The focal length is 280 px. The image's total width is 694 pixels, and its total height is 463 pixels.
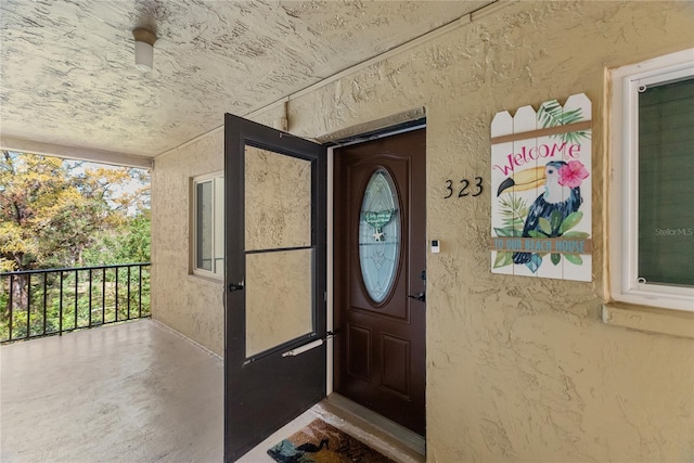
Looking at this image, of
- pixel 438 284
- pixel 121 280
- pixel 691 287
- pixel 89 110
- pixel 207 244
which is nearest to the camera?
pixel 691 287

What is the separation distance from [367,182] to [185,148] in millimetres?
2916

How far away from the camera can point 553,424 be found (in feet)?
4.10

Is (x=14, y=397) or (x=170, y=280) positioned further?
(x=170, y=280)

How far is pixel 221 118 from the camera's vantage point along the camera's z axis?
9.69ft

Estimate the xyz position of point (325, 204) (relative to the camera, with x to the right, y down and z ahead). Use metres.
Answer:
(-0.17, -0.22, 2.28)

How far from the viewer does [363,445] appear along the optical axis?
187 centimetres

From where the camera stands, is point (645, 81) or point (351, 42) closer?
point (645, 81)

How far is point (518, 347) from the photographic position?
1.33 metres

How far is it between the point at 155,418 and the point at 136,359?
1.34 meters

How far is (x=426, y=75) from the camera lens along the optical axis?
5.24 feet

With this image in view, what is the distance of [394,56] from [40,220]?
7827 mm

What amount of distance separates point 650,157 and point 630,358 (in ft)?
2.58

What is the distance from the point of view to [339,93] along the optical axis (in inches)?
78.8

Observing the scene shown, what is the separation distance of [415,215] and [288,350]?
52.4 inches

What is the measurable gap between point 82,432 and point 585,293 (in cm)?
324

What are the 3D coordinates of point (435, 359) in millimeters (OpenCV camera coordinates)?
(506, 733, 1604)

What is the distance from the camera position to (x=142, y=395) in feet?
8.10

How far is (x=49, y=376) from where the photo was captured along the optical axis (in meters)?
2.80

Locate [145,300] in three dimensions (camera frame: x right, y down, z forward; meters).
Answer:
(-5.42, 1.87, 7.55)

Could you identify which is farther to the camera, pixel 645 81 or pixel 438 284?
pixel 438 284

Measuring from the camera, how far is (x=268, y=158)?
227cm

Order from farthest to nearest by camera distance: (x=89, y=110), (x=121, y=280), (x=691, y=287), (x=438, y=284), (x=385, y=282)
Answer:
1. (x=121, y=280)
2. (x=89, y=110)
3. (x=385, y=282)
4. (x=438, y=284)
5. (x=691, y=287)
